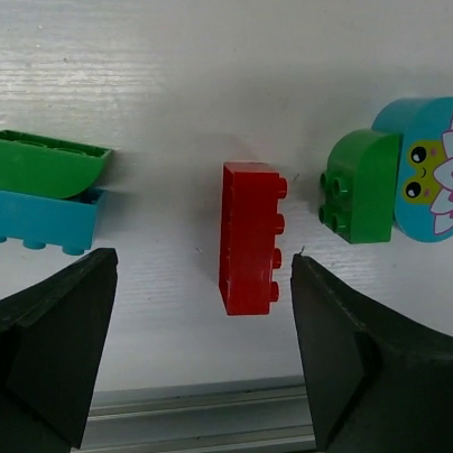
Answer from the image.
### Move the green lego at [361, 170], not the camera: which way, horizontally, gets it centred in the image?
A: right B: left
B

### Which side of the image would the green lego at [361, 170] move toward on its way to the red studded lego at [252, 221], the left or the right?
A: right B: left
B

